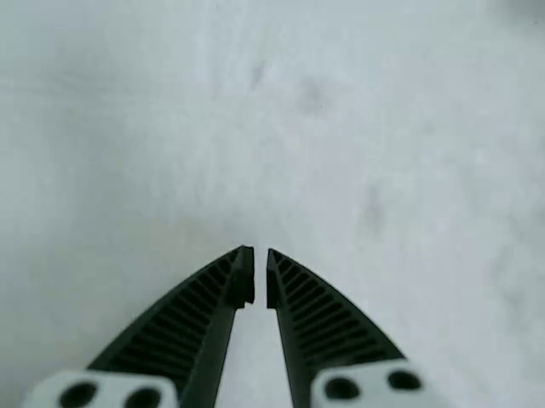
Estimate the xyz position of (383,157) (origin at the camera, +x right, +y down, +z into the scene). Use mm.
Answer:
(45, -19, 158)

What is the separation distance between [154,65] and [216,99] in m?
0.035

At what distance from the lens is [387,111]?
0.531 ft

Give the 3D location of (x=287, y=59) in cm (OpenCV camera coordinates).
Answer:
(0.6, -6.4, 17.2)

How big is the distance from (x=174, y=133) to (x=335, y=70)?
0.076 metres

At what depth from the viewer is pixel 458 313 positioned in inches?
5.65

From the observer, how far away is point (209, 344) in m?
0.088

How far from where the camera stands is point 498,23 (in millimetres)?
165

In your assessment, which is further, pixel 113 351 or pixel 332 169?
pixel 332 169

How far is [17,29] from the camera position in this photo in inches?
7.51

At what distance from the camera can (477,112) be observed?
15.8 cm

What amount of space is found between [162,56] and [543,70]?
0.165 metres

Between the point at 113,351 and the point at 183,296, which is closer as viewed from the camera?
the point at 113,351

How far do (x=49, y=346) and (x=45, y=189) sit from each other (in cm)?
6.7

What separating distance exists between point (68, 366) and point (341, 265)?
0.382 ft

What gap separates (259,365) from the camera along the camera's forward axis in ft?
0.483

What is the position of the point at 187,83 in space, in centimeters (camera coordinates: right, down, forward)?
(-3.9, -5.4, 17.4)

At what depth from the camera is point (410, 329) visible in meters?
0.144

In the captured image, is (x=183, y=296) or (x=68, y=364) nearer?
(x=183, y=296)

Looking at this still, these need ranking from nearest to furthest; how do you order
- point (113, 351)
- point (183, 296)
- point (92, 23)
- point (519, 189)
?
point (113, 351) < point (183, 296) < point (519, 189) < point (92, 23)

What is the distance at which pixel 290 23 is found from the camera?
0.574 feet

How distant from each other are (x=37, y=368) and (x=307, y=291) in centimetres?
12.3

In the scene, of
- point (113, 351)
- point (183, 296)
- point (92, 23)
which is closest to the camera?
point (113, 351)
